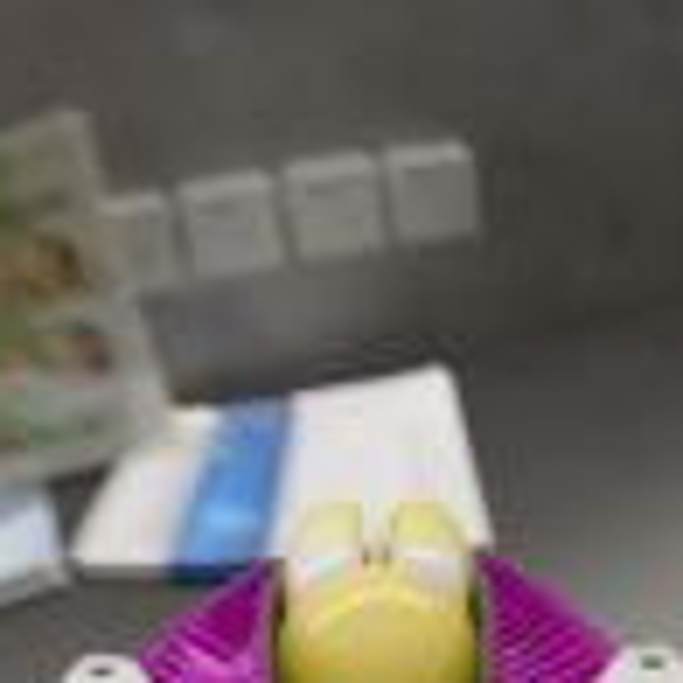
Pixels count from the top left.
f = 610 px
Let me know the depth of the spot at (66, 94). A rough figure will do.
Around 50 cm.

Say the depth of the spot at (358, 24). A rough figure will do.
That's 54 cm.

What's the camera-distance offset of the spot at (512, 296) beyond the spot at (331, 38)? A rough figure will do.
I'd say 13 cm.

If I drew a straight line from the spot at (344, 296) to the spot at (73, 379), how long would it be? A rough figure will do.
Approximately 28 cm.

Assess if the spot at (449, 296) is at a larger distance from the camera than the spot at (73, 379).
yes

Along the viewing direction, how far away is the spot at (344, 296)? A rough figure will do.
Looks like 63 cm.

